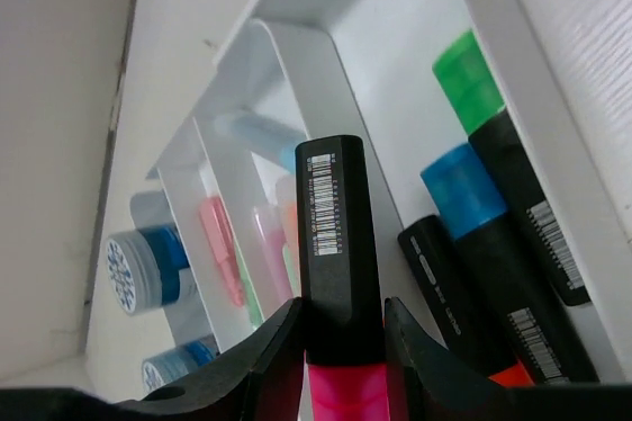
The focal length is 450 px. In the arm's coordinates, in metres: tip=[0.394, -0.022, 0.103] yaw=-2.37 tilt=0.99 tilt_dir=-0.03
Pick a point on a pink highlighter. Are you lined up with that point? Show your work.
Pink highlighter: at (214, 215)
Where the gripper would land if it went straight down: (447, 273)
Offset right in the picture ≈ -0.206 m
Offset up in the picture ≈ 0.005 m
Picture right, in the arm's axes = (cos(yaw), sin(yaw)) = (cos(-2.37), sin(-2.37)) = (-0.717, -0.697)
Picture up, in the arm's axes = (-sin(yaw), cos(yaw)) = (0.697, -0.717)
Move = offset right × picture right + offset up × picture up = -0.206 × (-0.717, -0.697) + 0.005 × (0.697, -0.717) = (0.151, 0.140) m
Target = tip + move = (0.394, -0.022) + (0.151, 0.140) = (0.545, 0.118) m
Length of the move = √(0.151² + 0.140²) = 0.206 m
Lined up (within 0.02 m)? 0.206 ≥ 0.02, so no
